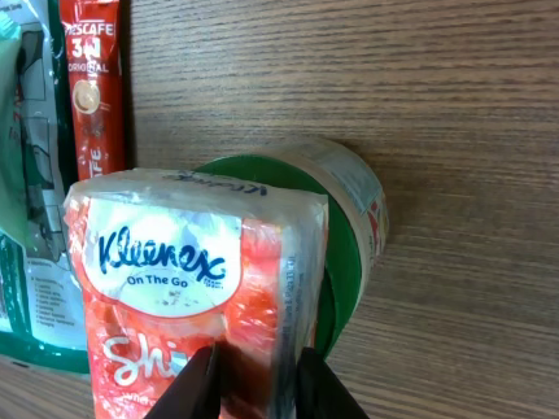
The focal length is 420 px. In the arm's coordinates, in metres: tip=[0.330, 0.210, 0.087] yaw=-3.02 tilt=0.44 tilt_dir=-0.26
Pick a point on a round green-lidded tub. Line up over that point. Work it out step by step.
Round green-lidded tub: pixel (352, 221)
Spot straight below the gripper: (256, 367)
Error right in the picture ≈ 0.011 m
Error up in the picture ≈ 0.026 m
Picture right, in the arm's axes = (cos(yaw), sin(yaw)) = (cos(-3.02), sin(-3.02)) = (-0.993, -0.121)
Picture up, in the arm's axes = (-sin(yaw), cos(yaw)) = (0.121, -0.993)
Move = error right · picture right + error up · picture up = 0.011 · (-0.993, -0.121) + 0.026 · (0.121, -0.993) = (-0.008, -0.027) m
New position = tip + move = (0.330, 0.210) + (-0.008, -0.027) = (0.322, 0.183) m
Length of the move = √((-0.008)² + (-0.027)²) = 0.028 m
Lined up to begin with (within 0.02 m)? 0.028 ≥ 0.02, so no
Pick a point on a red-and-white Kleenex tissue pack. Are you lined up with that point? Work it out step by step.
Red-and-white Kleenex tissue pack: pixel (187, 273)
Spot straight below the gripper: (256, 367)
Error right in the picture ≈ -0.010 m
Error up in the picture ≈ 0.025 m
Picture right, in the arm's axes = (cos(yaw), sin(yaw)) = (cos(-3.02), sin(-3.02)) = (-0.993, -0.121)
Picture up, in the arm's axes = (-sin(yaw), cos(yaw)) = (0.121, -0.993)
Move = error right · picture right + error up · picture up = -0.010 · (-0.993, -0.121) + 0.025 · (0.121, -0.993) = (0.013, -0.024) m
New position = tip + move = (0.330, 0.210) + (0.013, -0.024) = (0.343, 0.186) m
Length of the move = √(0.013² + (-0.024)²) = 0.027 m
Lined up (within 0.02 m)? 0.027 ≥ 0.02, so no
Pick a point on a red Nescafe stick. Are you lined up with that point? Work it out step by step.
Red Nescafe stick: pixel (94, 91)
Spot straight below the gripper: (256, 367)
Error right in the picture ≈ -0.127 m
Error up in the picture ≈ 0.062 m
Picture right, in the arm's axes = (cos(yaw), sin(yaw)) = (cos(-3.02), sin(-3.02)) = (-0.993, -0.121)
Picture up, in the arm's axes = (-sin(yaw), cos(yaw)) = (0.121, -0.993)
Move = error right · picture right + error up · picture up = -0.127 · (-0.993, -0.121) + 0.062 · (0.121, -0.993) = (0.134, -0.046) m
New position = tip + move = (0.330, 0.210) + (0.134, -0.046) = (0.464, 0.164) m
Length of the move = √(0.134² + (-0.046)²) = 0.142 m
Lined up (within 0.02 m)? 0.142 ≥ 0.02, so no
